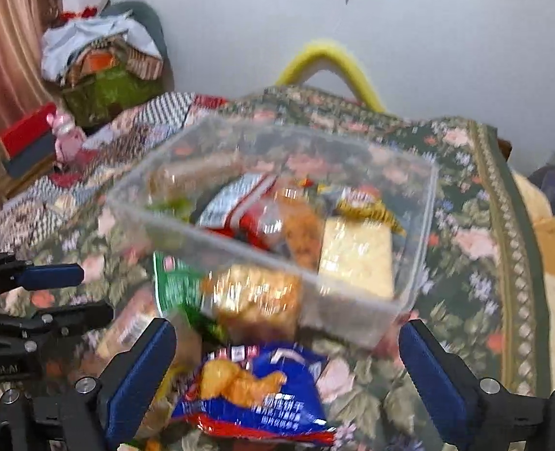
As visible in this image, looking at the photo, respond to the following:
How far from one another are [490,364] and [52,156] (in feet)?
4.18

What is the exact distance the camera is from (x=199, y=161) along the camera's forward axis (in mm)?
280

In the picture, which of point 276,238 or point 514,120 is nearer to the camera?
point 276,238

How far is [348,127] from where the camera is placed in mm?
564

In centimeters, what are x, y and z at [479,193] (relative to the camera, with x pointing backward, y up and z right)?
(-32.9, 4.7, 26.5)

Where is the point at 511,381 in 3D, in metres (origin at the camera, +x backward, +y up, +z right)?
(-0.152, -0.116, 0.178)

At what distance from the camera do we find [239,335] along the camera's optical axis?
16.2 cm

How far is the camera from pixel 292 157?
31.0 centimetres

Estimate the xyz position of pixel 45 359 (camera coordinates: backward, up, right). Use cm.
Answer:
(-19.5, -11.9, -21.8)

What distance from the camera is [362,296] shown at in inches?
6.17

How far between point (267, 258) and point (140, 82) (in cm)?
162.8

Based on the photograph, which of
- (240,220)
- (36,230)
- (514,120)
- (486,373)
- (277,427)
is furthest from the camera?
(514,120)

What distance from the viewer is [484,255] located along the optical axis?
0.817ft

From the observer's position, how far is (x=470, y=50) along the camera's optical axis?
93.5 cm

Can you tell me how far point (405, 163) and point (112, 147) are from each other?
0.95m

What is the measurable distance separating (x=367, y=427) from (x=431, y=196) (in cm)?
17.4

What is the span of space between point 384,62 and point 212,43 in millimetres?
870

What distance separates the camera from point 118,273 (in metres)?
0.27

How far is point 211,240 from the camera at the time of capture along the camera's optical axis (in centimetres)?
19.1

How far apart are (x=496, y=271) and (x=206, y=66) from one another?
5.395ft

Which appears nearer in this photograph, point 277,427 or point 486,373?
point 277,427

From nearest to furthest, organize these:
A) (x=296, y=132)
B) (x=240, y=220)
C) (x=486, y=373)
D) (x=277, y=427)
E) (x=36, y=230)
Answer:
1. (x=277, y=427)
2. (x=486, y=373)
3. (x=240, y=220)
4. (x=296, y=132)
5. (x=36, y=230)
